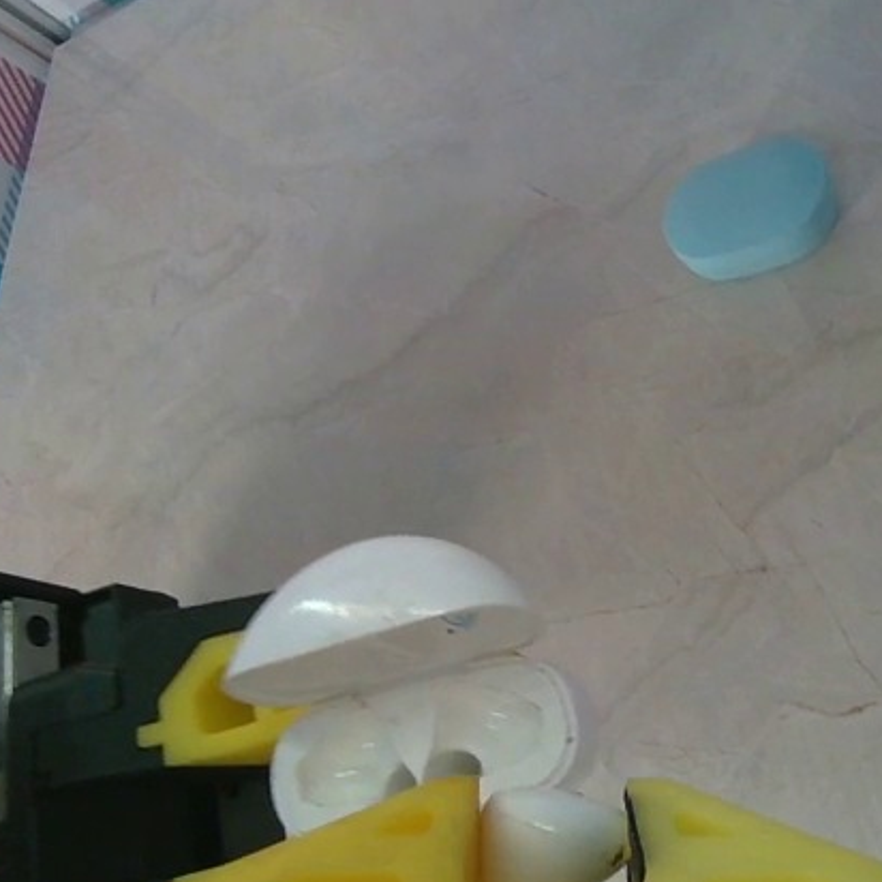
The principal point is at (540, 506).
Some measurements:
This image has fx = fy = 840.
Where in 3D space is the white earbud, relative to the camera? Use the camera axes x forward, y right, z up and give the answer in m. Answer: (0.090, 0.001, -0.036)
